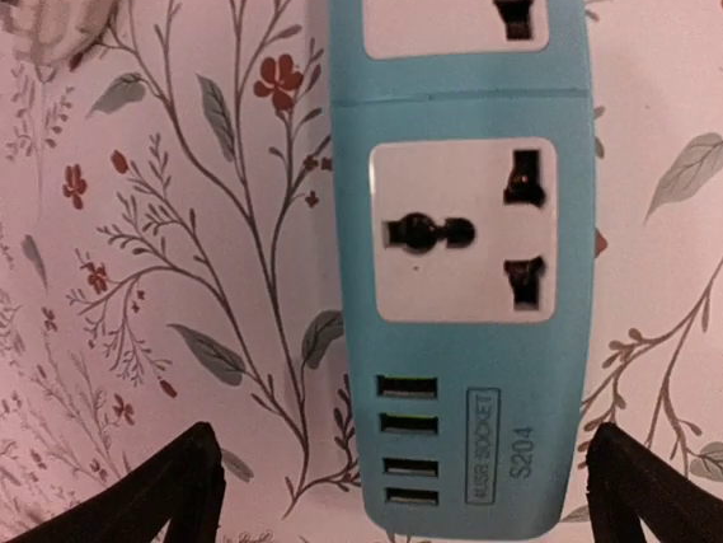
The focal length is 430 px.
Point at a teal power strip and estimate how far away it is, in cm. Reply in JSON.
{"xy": [464, 154], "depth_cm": 7.6}
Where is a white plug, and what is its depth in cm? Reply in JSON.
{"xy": [57, 15], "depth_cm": 10.2}
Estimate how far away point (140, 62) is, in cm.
11.9
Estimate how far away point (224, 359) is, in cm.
12.9
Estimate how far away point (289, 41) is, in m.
0.109
